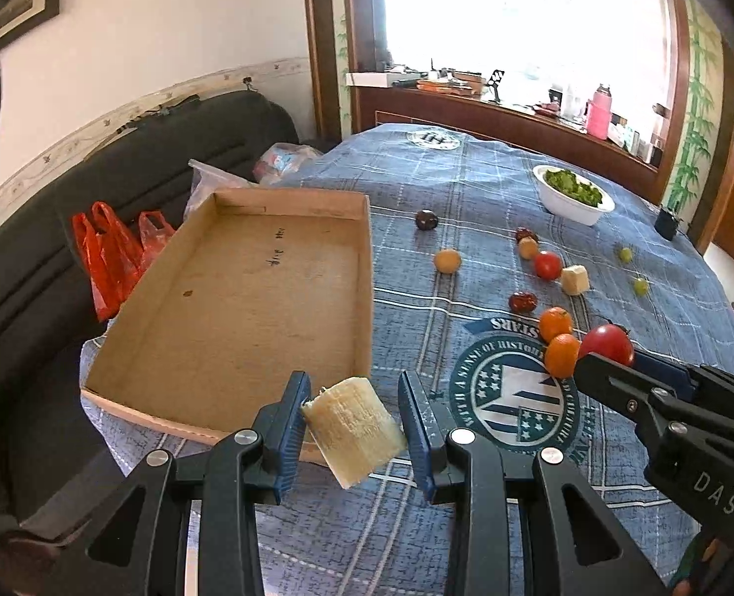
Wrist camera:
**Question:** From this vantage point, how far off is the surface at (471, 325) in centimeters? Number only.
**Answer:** 25.7

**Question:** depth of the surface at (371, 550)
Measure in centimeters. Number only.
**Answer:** 12.8

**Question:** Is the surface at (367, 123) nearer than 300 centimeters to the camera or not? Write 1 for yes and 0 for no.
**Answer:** 1

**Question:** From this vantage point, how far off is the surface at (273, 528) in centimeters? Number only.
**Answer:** 13.6

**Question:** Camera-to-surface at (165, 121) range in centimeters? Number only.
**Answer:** 82.0

